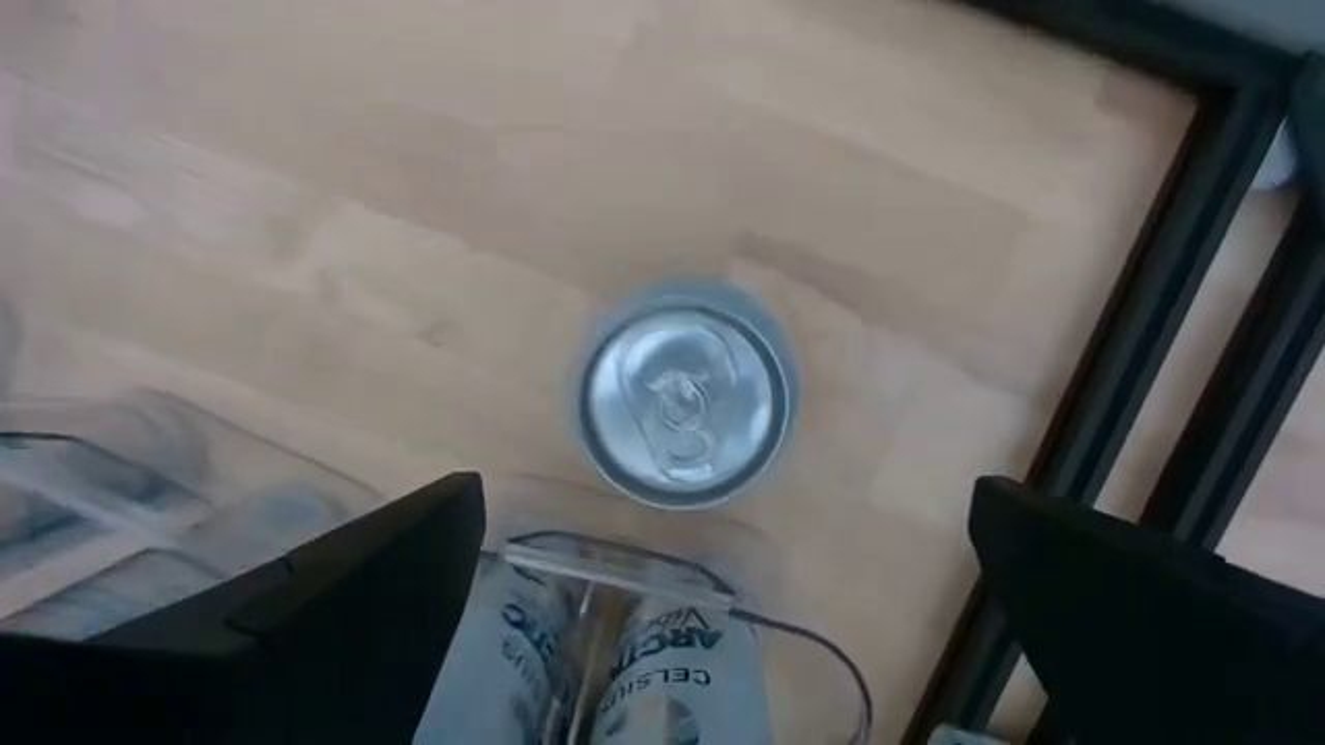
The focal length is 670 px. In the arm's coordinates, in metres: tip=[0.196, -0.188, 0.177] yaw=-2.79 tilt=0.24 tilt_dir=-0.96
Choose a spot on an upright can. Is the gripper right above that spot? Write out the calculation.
Upright can: pixel (688, 400)
Where the gripper would land: (727, 418)
Offset right in the picture ~ -0.010 m
Offset up in the picture ~ 0.005 m
Picture right, in the arm's axes = (cos(yaw), sin(yaw)) = (cos(-2.79), sin(-2.79)) = (-0.939, -0.344)
Picture up, in the arm's axes = (-sin(yaw), cos(yaw)) = (0.344, -0.939)
Move = offset right * picture right + offset up * picture up = -0.010 * (-0.939, -0.344) + 0.005 * (0.344, -0.939) = (0.011, -0.001) m
Goal = tip + move = (0.196, -0.188) + (0.011, -0.001) = (0.207, -0.189) m
Distance to move = sqrt(0.011**2 + (-0.001)**2) = 0.011 m
Lined up (within 0.02 m)? 0.011 < 0.02, so yes
